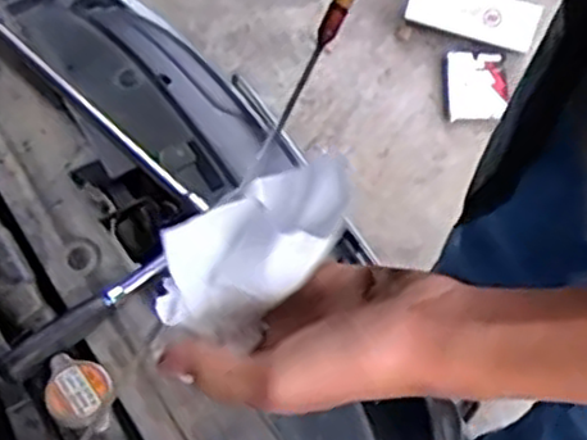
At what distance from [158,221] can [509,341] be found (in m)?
0.396

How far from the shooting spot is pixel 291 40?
159.9 cm

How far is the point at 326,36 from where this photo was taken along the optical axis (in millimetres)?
427

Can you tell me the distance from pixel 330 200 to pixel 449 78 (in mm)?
1179

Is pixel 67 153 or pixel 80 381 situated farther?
pixel 67 153

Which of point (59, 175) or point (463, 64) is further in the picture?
point (463, 64)

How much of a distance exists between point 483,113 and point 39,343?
1073 mm

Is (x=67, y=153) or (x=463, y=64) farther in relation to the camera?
(x=463, y=64)

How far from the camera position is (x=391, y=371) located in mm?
354

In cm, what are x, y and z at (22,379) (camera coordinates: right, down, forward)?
(-18.3, 10.8, 60.1)

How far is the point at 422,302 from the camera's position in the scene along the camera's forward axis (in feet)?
1.206

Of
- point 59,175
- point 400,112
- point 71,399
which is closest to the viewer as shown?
point 71,399

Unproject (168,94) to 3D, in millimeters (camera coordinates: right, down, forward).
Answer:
(-110, -111, 796)

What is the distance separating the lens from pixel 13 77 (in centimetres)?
73.4

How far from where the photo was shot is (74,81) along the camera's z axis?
0.773 meters

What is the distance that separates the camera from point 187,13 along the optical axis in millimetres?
1618

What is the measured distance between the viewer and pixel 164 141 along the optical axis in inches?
29.45

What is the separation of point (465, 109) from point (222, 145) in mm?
852

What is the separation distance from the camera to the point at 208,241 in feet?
1.331

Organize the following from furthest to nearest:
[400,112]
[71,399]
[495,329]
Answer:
[400,112]
[71,399]
[495,329]

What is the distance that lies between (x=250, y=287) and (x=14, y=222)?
335mm

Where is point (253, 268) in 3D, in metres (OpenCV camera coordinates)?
(-0.018, 0.023, 0.407)

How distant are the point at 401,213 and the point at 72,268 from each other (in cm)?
87.5
